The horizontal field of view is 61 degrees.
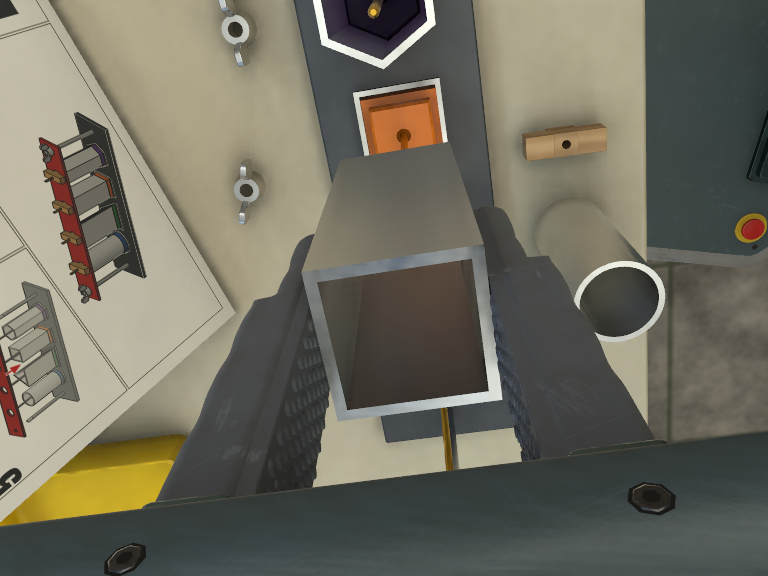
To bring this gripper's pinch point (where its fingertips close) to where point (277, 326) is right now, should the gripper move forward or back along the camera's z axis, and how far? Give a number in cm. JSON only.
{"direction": "back", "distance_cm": 6.1}

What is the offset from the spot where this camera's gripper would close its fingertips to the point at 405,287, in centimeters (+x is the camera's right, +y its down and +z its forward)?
(0.1, 1.0, 2.0)

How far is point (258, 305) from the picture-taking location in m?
0.16

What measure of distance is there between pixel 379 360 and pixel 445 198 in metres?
0.05

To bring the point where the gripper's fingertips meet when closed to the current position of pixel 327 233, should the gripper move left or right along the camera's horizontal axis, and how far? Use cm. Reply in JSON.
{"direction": "left", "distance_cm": 2.2}

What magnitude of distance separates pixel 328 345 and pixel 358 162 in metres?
0.10

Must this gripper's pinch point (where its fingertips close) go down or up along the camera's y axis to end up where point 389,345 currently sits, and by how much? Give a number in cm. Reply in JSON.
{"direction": "down", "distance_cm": 2.7}

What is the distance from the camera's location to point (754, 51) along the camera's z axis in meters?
0.90

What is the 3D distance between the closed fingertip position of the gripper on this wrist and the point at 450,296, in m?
0.02

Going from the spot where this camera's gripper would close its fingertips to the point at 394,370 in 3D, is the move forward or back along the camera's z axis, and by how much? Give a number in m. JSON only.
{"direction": "back", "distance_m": 0.029}

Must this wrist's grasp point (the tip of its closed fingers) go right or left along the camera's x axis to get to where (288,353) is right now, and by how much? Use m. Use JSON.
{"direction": "left", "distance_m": 0.027}

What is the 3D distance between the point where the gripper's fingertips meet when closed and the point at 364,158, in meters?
0.06

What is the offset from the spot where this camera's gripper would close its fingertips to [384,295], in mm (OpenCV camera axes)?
(-7, 13, 17)

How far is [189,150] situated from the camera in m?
0.42

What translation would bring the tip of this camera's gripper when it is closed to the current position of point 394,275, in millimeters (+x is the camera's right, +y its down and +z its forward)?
(-3, 6, 31)

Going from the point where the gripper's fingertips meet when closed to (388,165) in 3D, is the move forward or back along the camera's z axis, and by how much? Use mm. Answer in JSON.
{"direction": "forward", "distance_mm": 21}

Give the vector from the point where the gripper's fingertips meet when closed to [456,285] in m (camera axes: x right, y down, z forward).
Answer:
(0.018, 0.009, 0.014)

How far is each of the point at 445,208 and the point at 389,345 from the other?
0.147 ft

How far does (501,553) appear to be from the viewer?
66 mm

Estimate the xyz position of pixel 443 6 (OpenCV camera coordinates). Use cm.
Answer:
(3.4, -15.9, 36.9)
